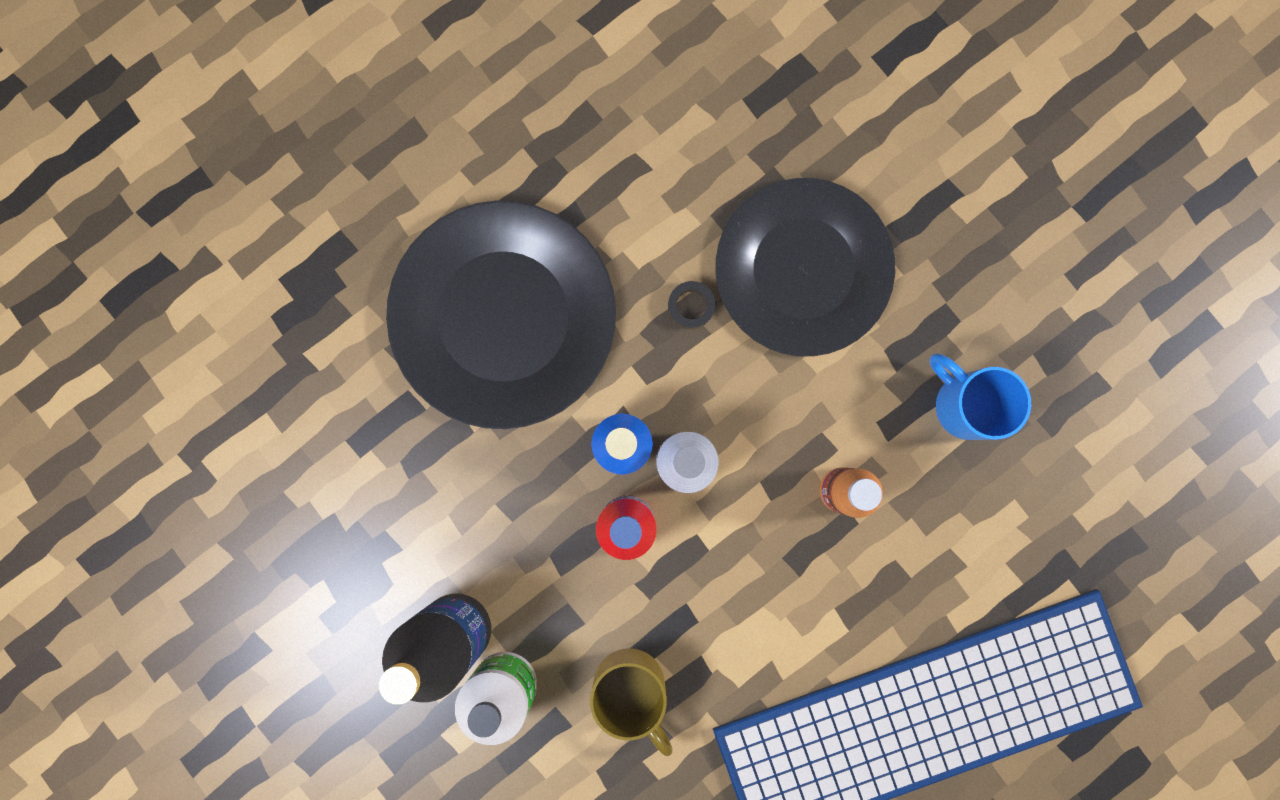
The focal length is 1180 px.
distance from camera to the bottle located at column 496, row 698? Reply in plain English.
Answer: Roughly 1.11m from the viewpoint.
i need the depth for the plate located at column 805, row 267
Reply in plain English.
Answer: That's 1.27m.
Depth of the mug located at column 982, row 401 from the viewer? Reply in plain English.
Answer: That's 1.26m.
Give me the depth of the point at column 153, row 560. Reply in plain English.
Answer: It's 1.26m away.
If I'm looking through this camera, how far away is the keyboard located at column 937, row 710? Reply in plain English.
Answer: Estimated at 1.24m.
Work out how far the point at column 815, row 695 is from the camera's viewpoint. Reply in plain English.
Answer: Approximately 1.24m.
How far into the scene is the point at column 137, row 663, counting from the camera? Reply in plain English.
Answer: 1.25m or so.
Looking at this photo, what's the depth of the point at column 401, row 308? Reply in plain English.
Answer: About 1.25m.
